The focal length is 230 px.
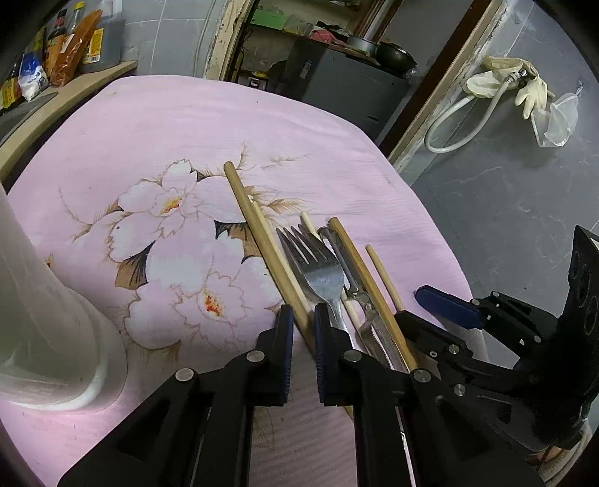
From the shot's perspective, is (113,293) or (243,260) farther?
(243,260)

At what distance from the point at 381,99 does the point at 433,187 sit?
1.741 feet

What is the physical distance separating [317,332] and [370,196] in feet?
0.55

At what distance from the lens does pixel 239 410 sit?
53 mm

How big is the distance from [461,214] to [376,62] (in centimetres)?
79.5

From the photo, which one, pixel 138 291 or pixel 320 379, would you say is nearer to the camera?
pixel 320 379

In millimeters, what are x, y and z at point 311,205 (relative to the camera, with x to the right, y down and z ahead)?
(9, -39, 184)

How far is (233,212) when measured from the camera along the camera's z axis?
148mm

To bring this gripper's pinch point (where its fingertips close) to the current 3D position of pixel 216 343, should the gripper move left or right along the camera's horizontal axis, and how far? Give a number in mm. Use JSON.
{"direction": "left", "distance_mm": 40}

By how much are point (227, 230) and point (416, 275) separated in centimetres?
15.0

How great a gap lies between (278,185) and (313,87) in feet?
2.95

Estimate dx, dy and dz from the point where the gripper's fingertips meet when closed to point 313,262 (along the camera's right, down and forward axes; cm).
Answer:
(0.8, -2.9, 1.2)

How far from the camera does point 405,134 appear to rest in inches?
28.66

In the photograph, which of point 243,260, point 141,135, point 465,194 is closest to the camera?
point 243,260

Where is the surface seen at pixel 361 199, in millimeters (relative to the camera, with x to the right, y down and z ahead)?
(58, -51, 213)

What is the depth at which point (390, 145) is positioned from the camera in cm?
80.7

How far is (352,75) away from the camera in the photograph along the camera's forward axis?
76.5cm

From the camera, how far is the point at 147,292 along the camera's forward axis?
9.7 centimetres

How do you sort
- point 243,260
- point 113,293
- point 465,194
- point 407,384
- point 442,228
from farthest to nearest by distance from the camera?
point 442,228 > point 465,194 > point 243,260 > point 113,293 > point 407,384

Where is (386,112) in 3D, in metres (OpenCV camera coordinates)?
(0.442, -0.721, 0.962)

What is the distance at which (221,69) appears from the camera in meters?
0.43

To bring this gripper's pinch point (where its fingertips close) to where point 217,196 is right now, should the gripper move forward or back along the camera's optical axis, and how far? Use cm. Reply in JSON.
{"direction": "forward", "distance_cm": 1.9}

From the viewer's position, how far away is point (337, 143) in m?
0.27

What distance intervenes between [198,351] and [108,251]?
79 millimetres

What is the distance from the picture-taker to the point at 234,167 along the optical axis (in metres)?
0.17

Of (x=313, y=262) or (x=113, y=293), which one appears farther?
(x=313, y=262)

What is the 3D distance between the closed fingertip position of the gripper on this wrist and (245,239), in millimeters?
56
